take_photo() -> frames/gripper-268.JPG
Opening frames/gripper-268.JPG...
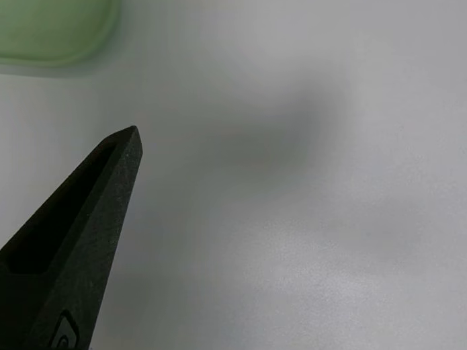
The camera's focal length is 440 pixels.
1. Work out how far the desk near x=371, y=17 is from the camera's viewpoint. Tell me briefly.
227 mm, roughly.
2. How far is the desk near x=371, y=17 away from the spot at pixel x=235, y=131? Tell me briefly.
96 mm
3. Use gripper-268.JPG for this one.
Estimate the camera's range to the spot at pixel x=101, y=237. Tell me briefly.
I'd estimate 94 mm.
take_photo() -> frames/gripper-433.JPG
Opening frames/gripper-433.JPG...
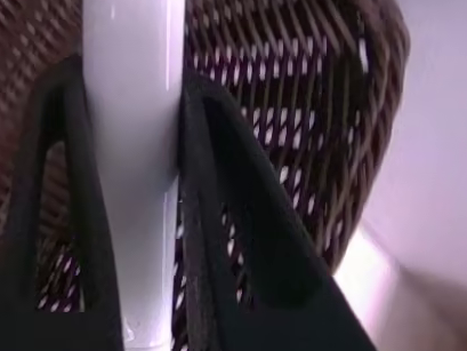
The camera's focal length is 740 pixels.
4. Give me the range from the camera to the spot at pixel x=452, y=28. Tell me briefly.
280 mm, roughly.
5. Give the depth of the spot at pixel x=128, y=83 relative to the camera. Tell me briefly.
113 mm from the camera.
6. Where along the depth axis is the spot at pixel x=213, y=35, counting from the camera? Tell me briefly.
Its depth is about 295 mm.
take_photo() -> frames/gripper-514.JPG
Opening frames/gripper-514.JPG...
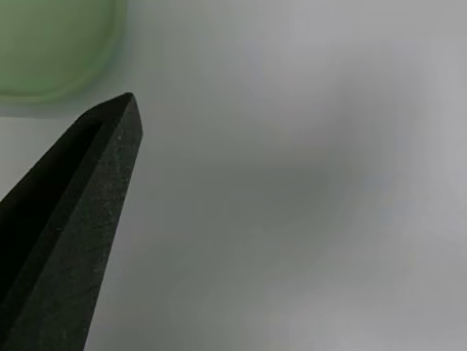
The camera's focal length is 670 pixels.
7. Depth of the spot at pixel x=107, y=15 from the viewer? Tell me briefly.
Somewhere near 278 mm.
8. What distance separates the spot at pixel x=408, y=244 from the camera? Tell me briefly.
It's about 258 mm away.
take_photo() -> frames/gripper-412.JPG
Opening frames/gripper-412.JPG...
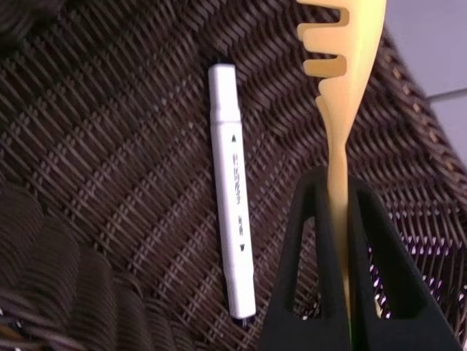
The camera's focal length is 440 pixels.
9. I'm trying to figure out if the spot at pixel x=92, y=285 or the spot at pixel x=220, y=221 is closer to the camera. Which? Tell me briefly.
The spot at pixel x=92, y=285.
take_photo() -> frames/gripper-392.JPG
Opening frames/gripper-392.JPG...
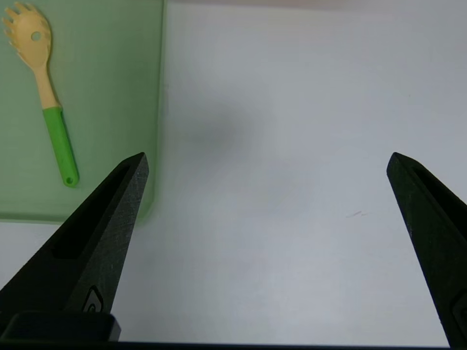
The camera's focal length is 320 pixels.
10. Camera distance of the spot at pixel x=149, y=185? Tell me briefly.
Around 312 mm.
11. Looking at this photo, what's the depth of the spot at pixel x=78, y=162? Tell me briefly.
About 312 mm.
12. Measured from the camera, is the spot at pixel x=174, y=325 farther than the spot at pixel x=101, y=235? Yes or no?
yes
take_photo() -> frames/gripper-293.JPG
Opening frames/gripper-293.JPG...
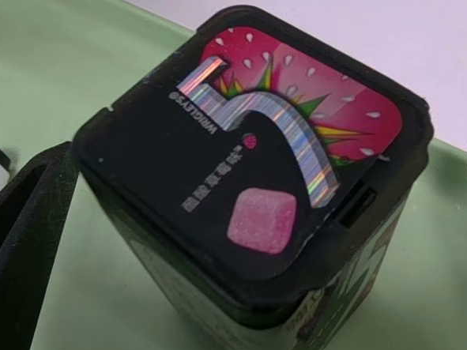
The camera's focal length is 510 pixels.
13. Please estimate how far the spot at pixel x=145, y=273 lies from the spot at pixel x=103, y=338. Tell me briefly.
They're about 22 mm apart.
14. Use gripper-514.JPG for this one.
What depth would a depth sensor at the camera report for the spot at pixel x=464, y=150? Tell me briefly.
It's roughly 259 mm from the lens.
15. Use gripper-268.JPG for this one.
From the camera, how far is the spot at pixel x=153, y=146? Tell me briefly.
Roughly 235 mm.
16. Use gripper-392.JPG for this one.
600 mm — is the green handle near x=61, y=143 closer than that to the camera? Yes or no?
yes
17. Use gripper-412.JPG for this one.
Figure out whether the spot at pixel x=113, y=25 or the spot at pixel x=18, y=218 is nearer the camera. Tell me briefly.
The spot at pixel x=18, y=218 is closest.
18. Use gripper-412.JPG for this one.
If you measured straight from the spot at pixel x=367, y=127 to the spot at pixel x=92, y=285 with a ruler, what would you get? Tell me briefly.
My estimate is 165 mm.
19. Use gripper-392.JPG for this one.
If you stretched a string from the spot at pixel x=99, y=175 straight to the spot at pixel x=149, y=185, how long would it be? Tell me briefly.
Around 49 mm.
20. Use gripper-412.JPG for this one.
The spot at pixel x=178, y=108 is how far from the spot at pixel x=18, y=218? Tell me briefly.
I'd say 109 mm.
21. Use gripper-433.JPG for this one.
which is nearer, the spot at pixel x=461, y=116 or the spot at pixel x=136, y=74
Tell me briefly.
Closer: the spot at pixel x=136, y=74
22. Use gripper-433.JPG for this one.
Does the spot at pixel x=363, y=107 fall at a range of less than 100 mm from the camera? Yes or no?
no
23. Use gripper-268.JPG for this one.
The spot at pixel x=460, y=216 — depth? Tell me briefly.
The depth is 229 mm.
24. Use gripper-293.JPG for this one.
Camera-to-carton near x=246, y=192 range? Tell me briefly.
74 mm or so.
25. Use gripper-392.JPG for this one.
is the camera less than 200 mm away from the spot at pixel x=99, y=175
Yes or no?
no
